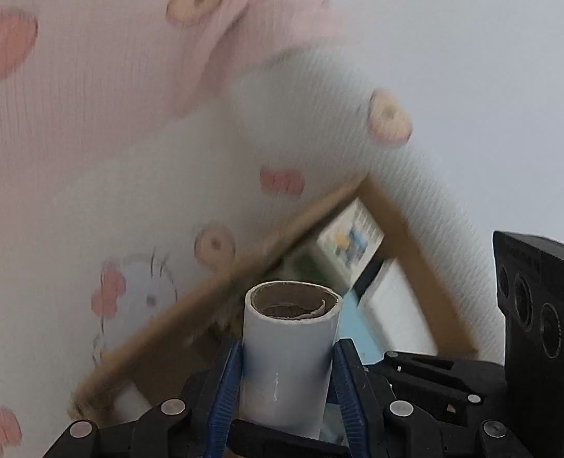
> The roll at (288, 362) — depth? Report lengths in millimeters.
106
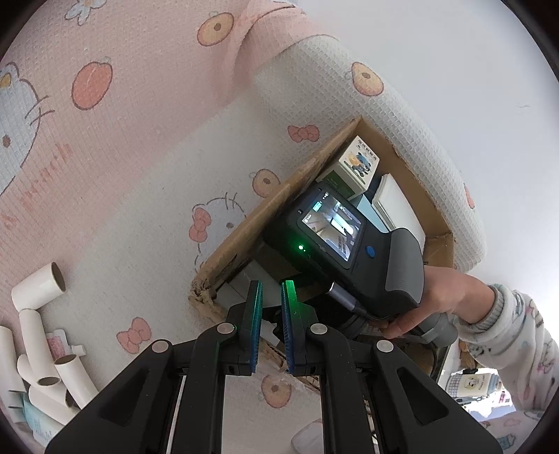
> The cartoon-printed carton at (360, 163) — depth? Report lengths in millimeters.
239
